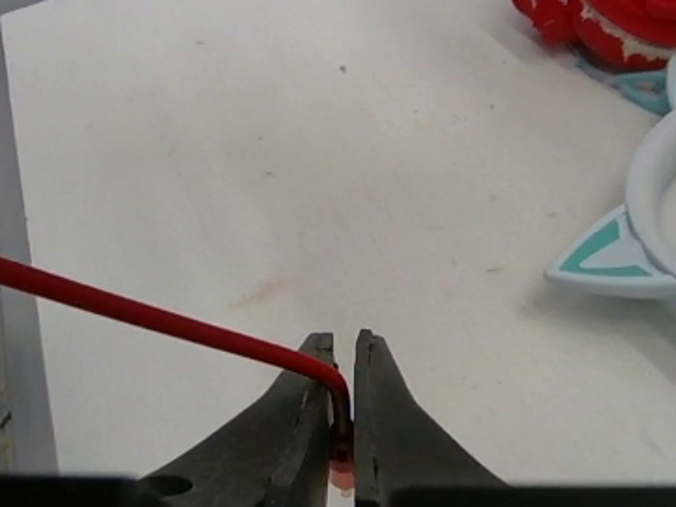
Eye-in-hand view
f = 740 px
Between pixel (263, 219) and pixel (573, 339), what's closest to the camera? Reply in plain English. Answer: Pixel (573, 339), I think.
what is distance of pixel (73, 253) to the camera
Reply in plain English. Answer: 393 millimetres.
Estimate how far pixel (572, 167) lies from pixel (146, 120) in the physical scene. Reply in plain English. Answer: roughly 262 millimetres
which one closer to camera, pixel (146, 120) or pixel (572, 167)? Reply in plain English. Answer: Pixel (572, 167) is closer to the camera.
